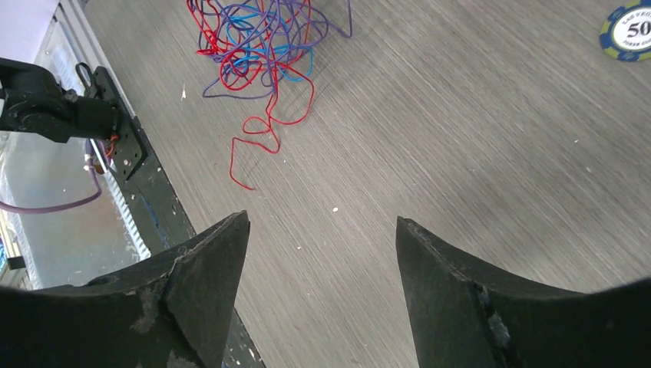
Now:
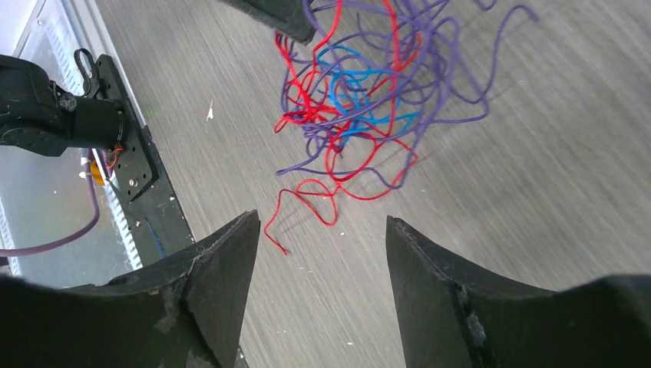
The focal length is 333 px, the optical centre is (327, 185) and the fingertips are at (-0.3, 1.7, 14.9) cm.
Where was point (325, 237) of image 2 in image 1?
[273, 167]
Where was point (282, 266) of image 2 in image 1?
[244, 199]
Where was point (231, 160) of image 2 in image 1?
[201, 126]
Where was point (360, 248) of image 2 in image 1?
[298, 169]
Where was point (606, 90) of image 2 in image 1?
[435, 14]
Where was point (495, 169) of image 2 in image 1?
[379, 85]
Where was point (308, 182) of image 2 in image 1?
[251, 120]
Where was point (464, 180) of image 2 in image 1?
[359, 96]
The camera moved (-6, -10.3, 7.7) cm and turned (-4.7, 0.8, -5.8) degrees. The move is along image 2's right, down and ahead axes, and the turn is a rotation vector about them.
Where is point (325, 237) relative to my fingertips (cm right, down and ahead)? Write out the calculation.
In image 1: (273, 167)
Lens distortion: small
Without the rotation = (273, 167) rotated by (4.7, -0.8, 5.8) degrees = (271, 134)
Disparity in y = 134 - 237 = -103 px
Pixels from centre = 134 - 185 = -51 px
Depth = (focal length * move down - pixels from centre * move ahead) / disparity = (333 * (-10.3) - (-51) * 7.7) / (-103) = (-3429.9 - (-392.7)) / (-103) = -3037.2 / (-103) = 29.5 cm
Right of the camera = (x - centre x) * depth / focal length = (325 - 327) * 29.5 / 333 = -0.2 cm
Down from the camera = (y - centre y) * depth / focal length = (237 - 185) * 29.5 / 333 = 4.6 cm
Offset = (right, down, depth) - fingertips = (-0.2, 4.6, 29.5) - (-0.3, 1.7, 14.9) = (0.1, 2.9, 14.6) cm
Is that point where the fingertips would close? no
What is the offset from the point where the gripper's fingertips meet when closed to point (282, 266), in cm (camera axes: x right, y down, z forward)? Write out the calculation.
In image 1: (244, 199)
Lens distortion: small
Without the rotation = (244, 199) rotated by (4.7, -0.8, 5.8) degrees = (239, 163)
Disparity in y = 163 - 266 = -103 px
Pixels from centre = 163 - 185 = -22 px
Depth = (focal length * move down - pixels from centre * move ahead) / disparity = (333 * (-10.3) - (-22) * 7.7) / (-103) = (-3429.9 - (-169.4)) / (-103) = -3260.5 / (-103) = 31.7 cm
Right of the camera = (x - centre x) * depth / focal length = (282 - 327) * 31.7 / 333 = -4.3 cm
Down from the camera = (y - centre y) * depth / focal length = (266 - 185) * 31.7 / 333 = 7.7 cm
Offset = (right, down, depth) - fingertips = (-4.3, 7.7, 31.7) - (-0.3, 1.7, 14.9) = (-4.0, 6.0, 16.8) cm
Is that point where the fingertips would close? no
